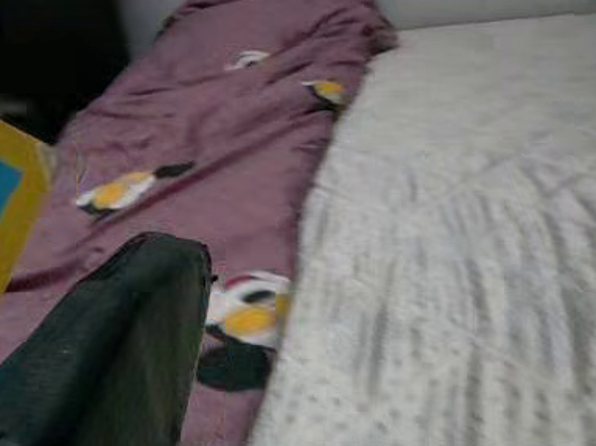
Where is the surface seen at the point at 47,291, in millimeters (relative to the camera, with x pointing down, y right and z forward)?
(61, -221, 597)

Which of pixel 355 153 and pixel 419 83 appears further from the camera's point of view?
pixel 419 83

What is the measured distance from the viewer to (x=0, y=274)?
0.830 feet

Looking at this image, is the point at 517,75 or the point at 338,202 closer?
the point at 338,202

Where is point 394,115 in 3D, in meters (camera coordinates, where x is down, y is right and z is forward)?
(-0.147, 0.133, 0.859)

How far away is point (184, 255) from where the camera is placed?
0.305 ft

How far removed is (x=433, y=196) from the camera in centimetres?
64.7

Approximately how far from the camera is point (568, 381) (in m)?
0.398

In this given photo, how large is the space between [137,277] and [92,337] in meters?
0.013

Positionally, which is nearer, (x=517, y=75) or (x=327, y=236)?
(x=327, y=236)

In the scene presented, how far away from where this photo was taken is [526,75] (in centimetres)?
91.3

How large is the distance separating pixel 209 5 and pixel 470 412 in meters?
1.054

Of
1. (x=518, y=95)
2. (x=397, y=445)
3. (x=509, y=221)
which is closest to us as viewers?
(x=397, y=445)

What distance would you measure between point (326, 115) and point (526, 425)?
0.557 meters

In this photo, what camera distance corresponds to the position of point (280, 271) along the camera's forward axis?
559 millimetres

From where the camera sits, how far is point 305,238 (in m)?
0.623

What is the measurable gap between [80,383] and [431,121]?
31.36 inches

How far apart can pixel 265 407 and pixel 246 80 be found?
65.0cm

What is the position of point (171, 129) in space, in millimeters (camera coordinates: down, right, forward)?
(-121, -161, 845)

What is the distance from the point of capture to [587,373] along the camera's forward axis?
400mm

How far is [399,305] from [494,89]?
50.1 centimetres

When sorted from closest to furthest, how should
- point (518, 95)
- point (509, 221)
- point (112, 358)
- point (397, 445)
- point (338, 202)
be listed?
point (112, 358)
point (397, 445)
point (509, 221)
point (338, 202)
point (518, 95)

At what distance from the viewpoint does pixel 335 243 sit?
60.5 centimetres
